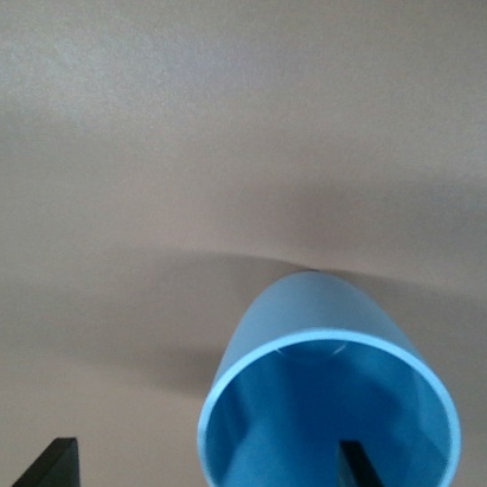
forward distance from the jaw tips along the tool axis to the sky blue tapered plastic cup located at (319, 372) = 7.3cm
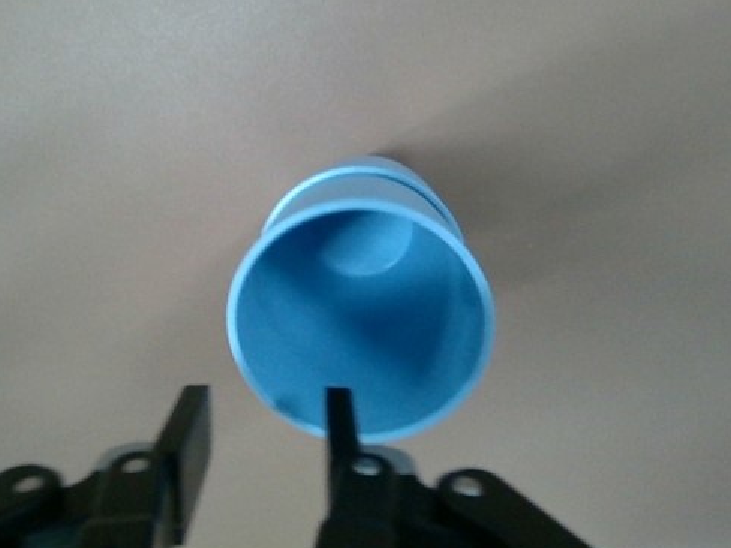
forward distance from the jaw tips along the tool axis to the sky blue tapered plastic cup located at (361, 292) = 13.7cm
